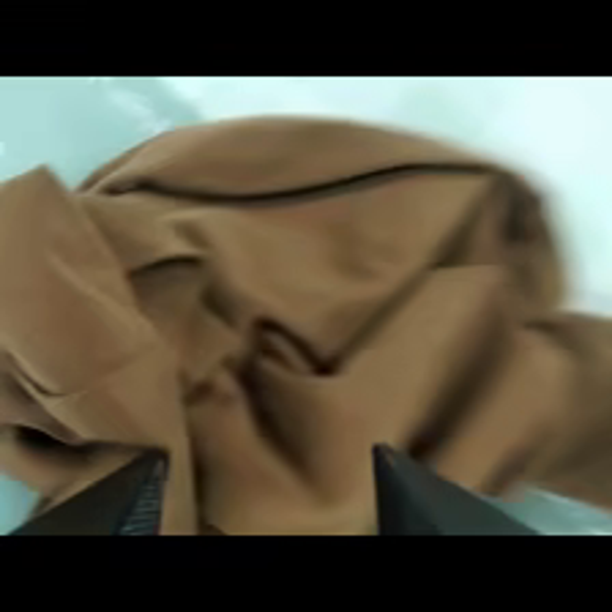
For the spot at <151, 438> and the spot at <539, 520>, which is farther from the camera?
spot at <539, 520>
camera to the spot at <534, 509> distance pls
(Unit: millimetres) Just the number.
292
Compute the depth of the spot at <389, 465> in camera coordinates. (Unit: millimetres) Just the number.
177
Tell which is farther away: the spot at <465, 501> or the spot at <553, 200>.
spot at <553, 200>
